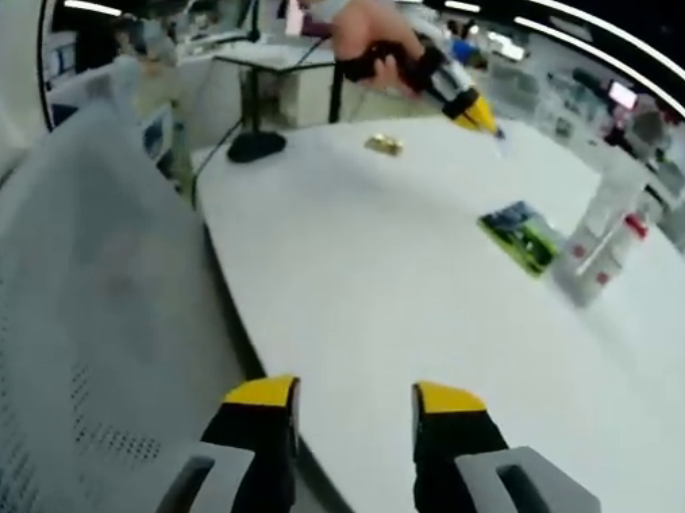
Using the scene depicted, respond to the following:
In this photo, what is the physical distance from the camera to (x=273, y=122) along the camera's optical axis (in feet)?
6.317

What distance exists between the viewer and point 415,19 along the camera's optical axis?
235 millimetres

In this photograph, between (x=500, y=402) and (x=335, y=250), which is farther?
(x=335, y=250)

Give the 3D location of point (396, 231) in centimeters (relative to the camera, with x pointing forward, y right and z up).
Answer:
(32.7, 6.2, 2.9)

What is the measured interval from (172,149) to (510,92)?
208.2 centimetres

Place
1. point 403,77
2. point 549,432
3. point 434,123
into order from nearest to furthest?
1. point 549,432
2. point 403,77
3. point 434,123

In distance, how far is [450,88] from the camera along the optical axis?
0.259 m

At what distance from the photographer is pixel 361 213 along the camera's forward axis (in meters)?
0.342

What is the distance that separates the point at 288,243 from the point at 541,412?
0.302m

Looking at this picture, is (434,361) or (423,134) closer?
(434,361)

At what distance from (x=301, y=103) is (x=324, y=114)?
0.778 ft

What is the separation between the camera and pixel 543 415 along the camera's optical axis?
0.180 m

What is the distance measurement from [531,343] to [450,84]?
28.7cm

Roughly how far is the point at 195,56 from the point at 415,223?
1766 millimetres

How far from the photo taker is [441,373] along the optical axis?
0.212m

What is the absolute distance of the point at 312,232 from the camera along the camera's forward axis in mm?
312

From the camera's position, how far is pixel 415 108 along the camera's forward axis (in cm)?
289.0

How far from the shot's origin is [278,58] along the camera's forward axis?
0.494 m

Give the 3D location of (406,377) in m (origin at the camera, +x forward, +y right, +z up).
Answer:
(0.208, 0.049, -0.096)

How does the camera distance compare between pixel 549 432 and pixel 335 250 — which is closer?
pixel 549 432

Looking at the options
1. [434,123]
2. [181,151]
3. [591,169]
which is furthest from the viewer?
[181,151]

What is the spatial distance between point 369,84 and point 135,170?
0.251 meters

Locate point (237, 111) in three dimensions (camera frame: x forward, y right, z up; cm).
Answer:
(154.3, -66.7, 90.4)
